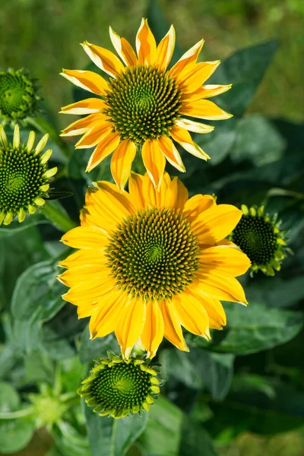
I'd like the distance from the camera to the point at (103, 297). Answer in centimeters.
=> The camera sees the point at (103, 297) at a depth of 36.9 centimeters.
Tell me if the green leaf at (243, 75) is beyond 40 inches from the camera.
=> No.
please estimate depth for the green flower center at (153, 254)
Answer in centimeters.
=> The distance from the camera to the green flower center at (153, 254) is 36.9 centimeters.
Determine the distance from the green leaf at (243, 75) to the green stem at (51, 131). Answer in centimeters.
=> The actual distance between the green leaf at (243, 75) and the green stem at (51, 131) is close to 12.0 centimeters.
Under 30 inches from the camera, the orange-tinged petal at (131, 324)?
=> Yes.
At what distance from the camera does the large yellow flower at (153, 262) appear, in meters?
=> The large yellow flower at (153, 262) lies at roughly 0.367 meters from the camera.
